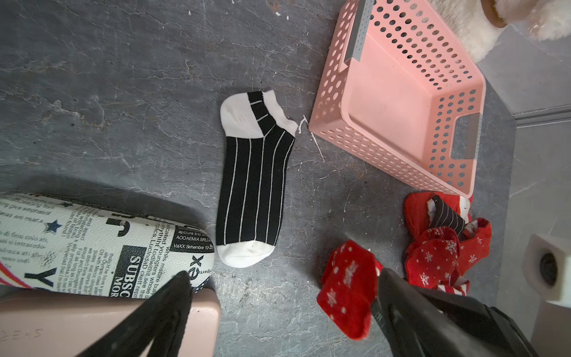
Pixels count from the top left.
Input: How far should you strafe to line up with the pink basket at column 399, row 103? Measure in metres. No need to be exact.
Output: Right: 0.21 metres
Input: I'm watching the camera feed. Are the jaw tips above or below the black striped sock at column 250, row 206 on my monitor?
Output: Below
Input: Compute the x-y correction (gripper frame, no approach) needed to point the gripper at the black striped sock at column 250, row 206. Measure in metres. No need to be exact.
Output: Left: 0.04 metres, then down: 0.05 metres
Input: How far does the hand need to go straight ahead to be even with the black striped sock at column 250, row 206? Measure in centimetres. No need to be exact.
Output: 12 centimetres
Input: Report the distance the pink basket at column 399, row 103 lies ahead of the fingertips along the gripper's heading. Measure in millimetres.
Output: 318 millimetres
